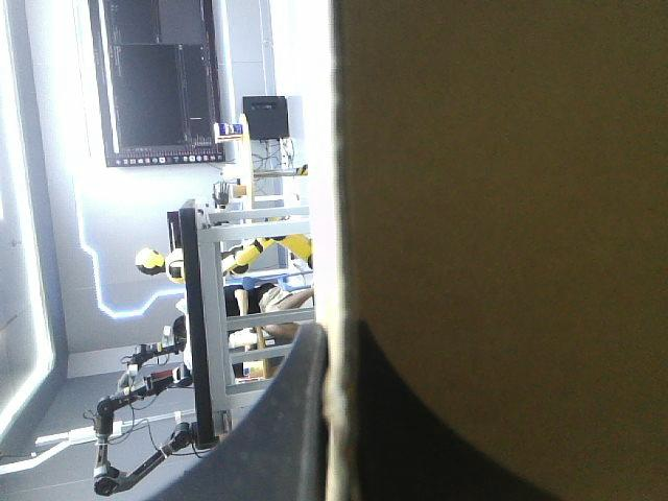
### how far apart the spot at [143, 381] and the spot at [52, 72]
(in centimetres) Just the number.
472.0

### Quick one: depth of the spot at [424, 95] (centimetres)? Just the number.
10.6

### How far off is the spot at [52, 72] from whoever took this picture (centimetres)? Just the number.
542.0

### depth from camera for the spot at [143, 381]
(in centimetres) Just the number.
184.6

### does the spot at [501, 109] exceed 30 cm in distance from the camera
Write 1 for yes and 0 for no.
0

